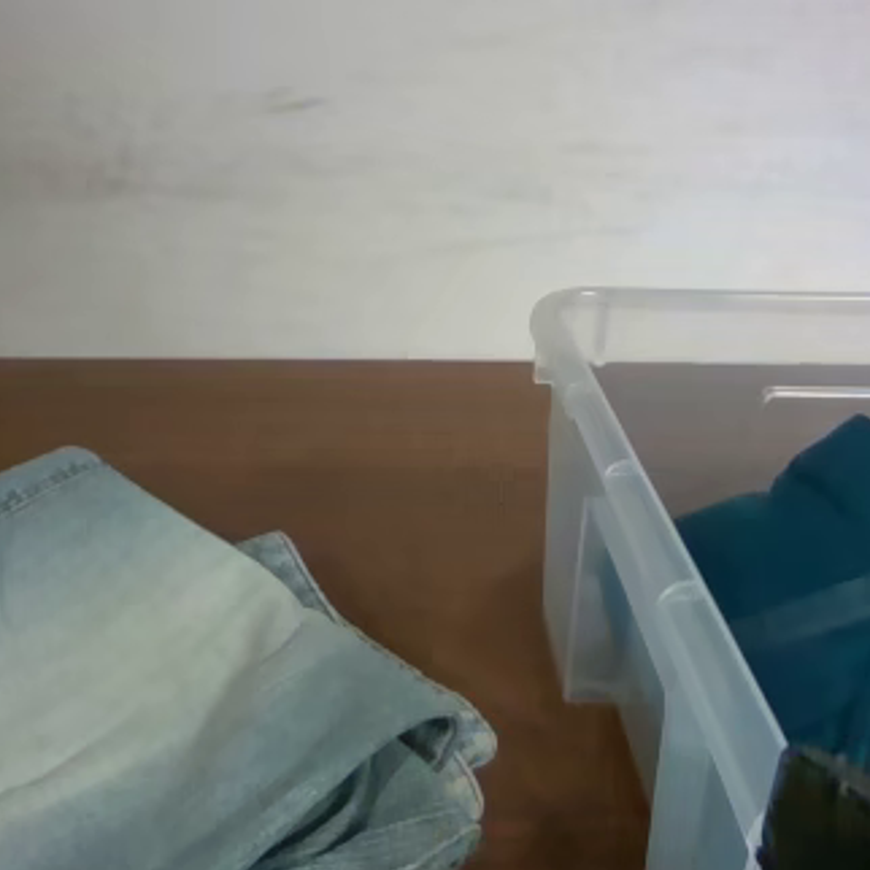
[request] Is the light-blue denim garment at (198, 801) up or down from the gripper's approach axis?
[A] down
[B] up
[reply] [A]
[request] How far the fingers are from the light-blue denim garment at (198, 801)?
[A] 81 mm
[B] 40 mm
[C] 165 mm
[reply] [C]
